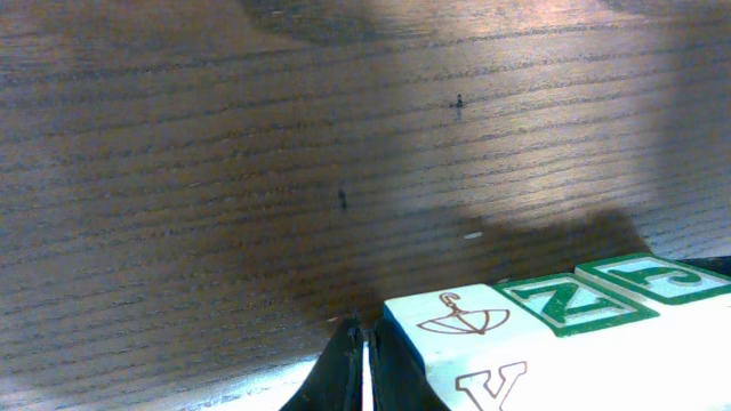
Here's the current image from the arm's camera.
**Question:** Please report the distance between the lens and pixel (5, 305). Measure in centimetres. Use a full sentence.
**Answer:** Pixel (5, 305) appears at a camera distance of 7.7 cm.

**Question:** Camera distance of pixel (639, 193) (centimetres)? Use a full sentence.
**Answer:** The distance between the lens and pixel (639, 193) is 11.6 cm.

**Question:** i need the depth for pixel (458, 216)
Measure in centimetres. Use a full sentence.
**Answer:** Along the camera's viewing axis, pixel (458, 216) is 10.0 cm out.

